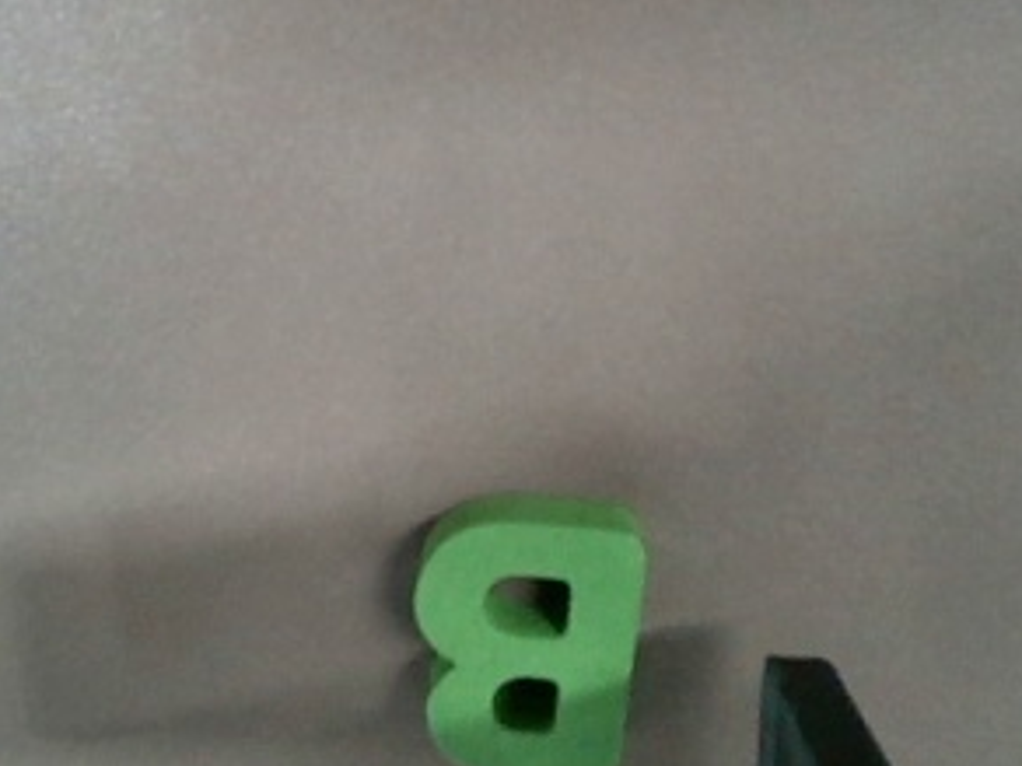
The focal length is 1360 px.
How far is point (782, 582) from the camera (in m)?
0.157
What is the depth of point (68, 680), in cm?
16.0
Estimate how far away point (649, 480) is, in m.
0.155
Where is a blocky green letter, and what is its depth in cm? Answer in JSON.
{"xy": [533, 578], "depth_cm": 15.6}
